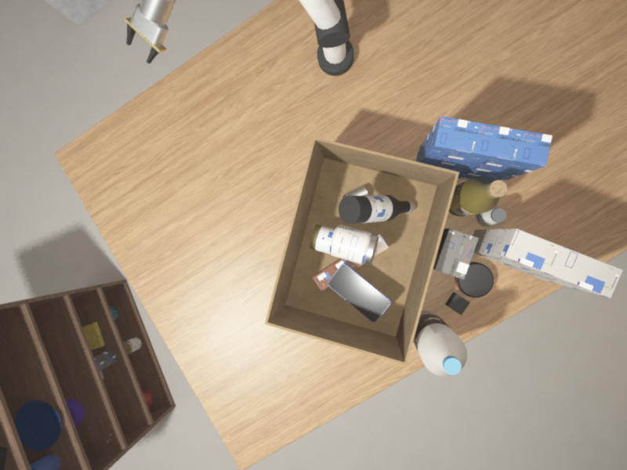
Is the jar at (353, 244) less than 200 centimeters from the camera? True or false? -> True.
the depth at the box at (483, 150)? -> The box at (483, 150) appears at a camera distance of 77 centimeters.
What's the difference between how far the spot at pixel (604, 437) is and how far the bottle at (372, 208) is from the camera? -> Relative to the bottle at (372, 208), the spot at pixel (604, 437) is further back by 101 centimeters.
